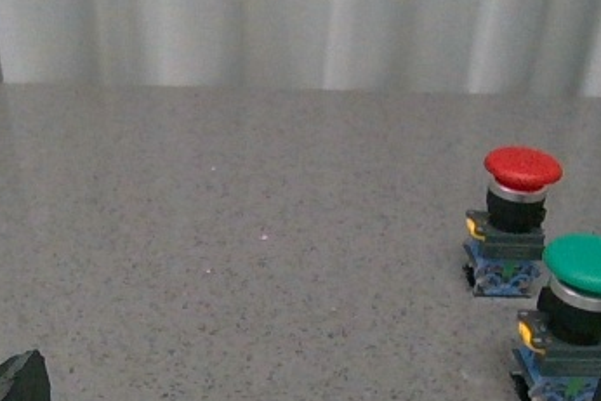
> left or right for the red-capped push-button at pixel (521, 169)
right
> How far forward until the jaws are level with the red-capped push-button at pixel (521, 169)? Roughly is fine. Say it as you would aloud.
twenty-three centimetres
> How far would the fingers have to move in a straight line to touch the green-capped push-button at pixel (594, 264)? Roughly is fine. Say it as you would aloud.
twenty-one centimetres
